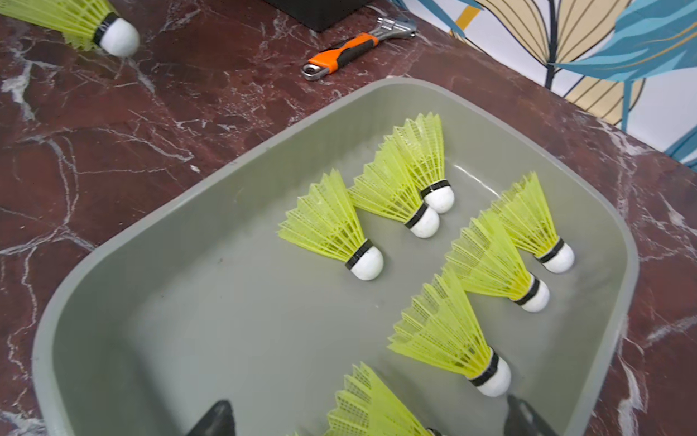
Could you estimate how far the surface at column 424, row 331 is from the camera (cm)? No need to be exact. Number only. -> 23
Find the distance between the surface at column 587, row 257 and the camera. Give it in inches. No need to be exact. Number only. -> 12
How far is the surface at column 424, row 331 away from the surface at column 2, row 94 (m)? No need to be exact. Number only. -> 0.43
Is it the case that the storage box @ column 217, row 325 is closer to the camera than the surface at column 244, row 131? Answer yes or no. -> Yes
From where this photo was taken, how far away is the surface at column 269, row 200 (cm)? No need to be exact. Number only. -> 30
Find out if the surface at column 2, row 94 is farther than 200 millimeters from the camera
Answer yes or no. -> Yes
